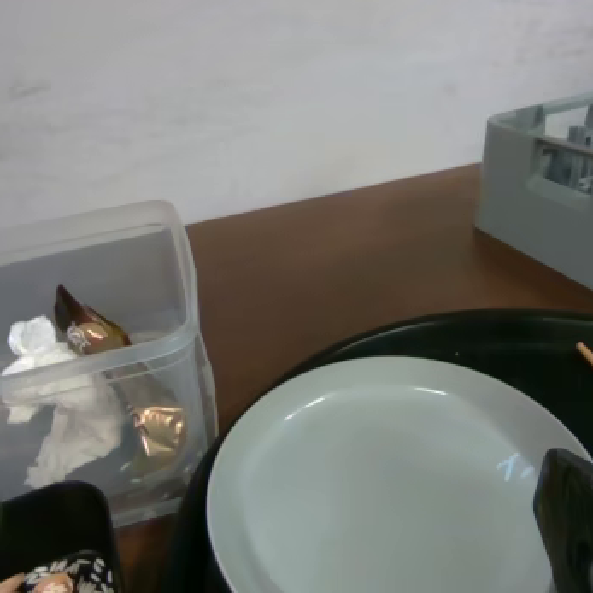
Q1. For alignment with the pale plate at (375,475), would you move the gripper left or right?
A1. right

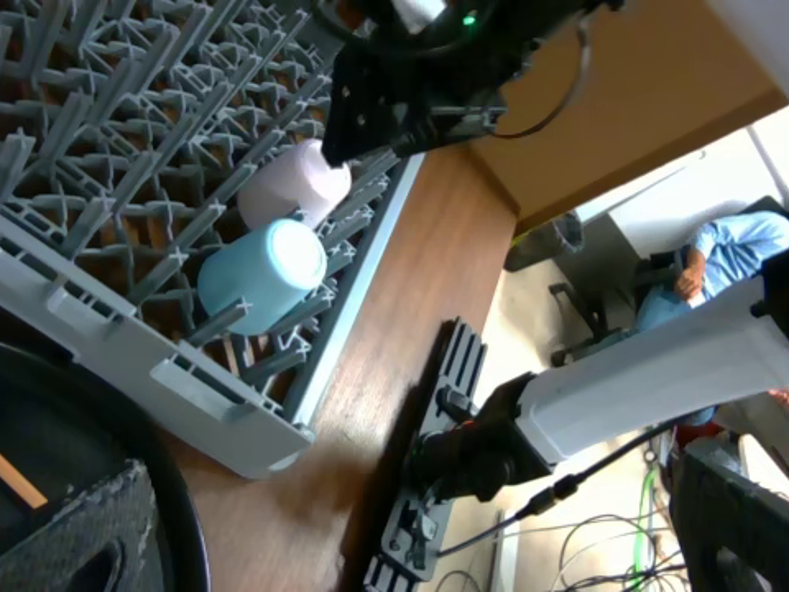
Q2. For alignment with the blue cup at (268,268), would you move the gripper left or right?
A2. left

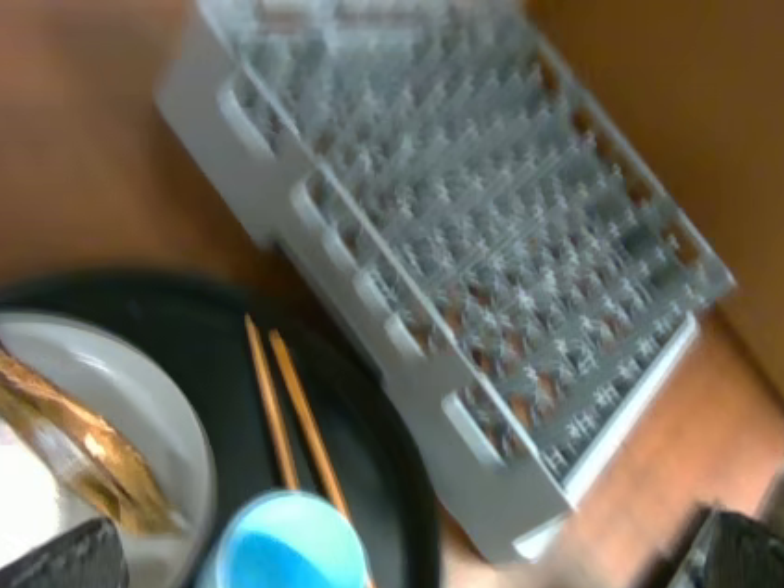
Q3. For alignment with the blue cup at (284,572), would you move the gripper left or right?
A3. left

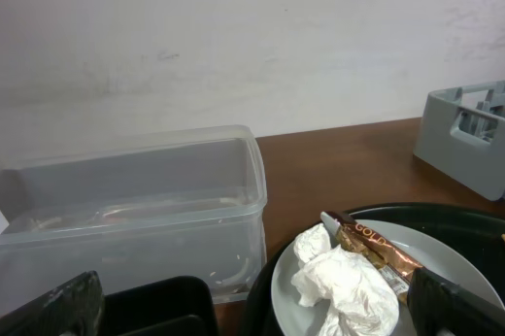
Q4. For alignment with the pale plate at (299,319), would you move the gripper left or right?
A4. right

